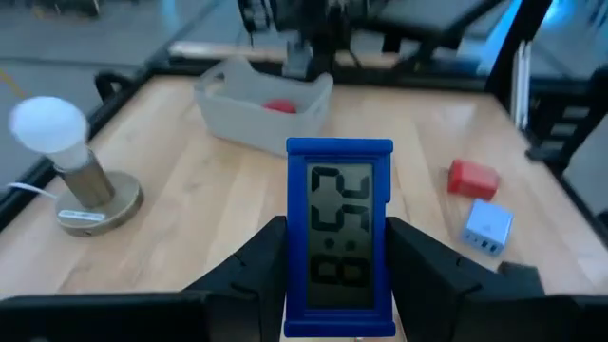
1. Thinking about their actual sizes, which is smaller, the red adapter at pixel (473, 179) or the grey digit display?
The grey digit display
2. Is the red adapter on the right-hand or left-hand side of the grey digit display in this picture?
Right
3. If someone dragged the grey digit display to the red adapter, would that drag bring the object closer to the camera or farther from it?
Farther
